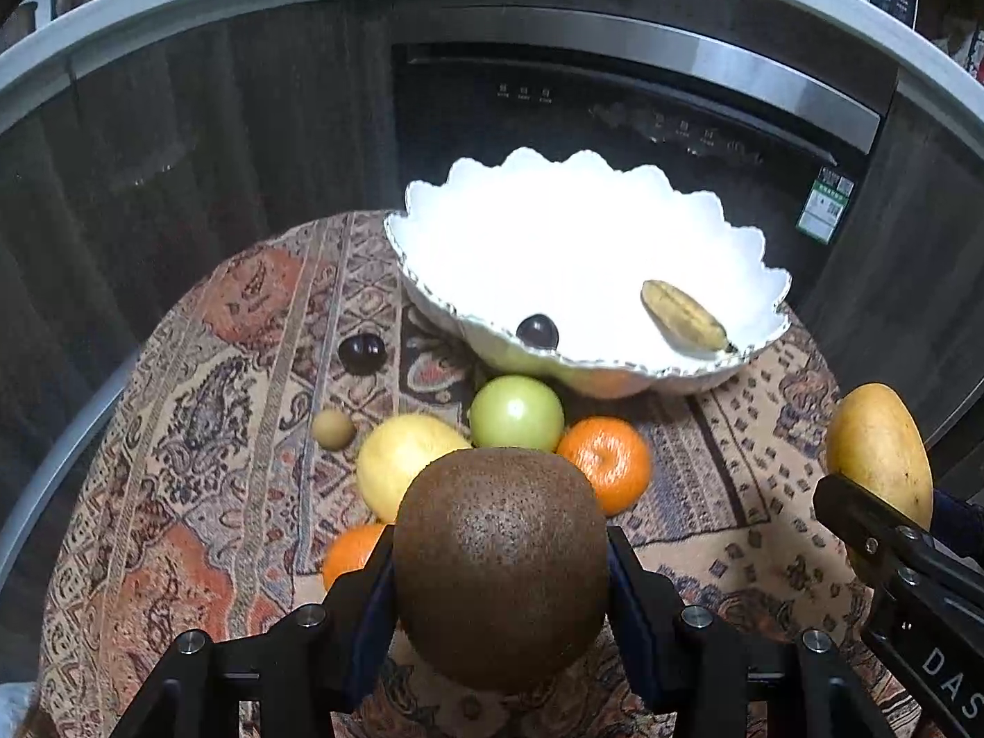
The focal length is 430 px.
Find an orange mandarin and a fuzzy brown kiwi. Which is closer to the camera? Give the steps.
Orange mandarin: pixel (611, 461), depth ≈ 19.4 cm
Fuzzy brown kiwi: pixel (500, 566), depth ≈ 8.4 cm
Depths: 8.4 < 19.4
Closer to the camera: fuzzy brown kiwi
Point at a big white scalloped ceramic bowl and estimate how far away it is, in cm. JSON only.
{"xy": [749, 259], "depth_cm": 27.6}
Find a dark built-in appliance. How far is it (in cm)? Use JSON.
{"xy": [617, 114], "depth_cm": 36.5}
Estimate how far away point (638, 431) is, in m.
0.246
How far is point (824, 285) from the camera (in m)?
0.379
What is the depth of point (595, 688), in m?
0.161
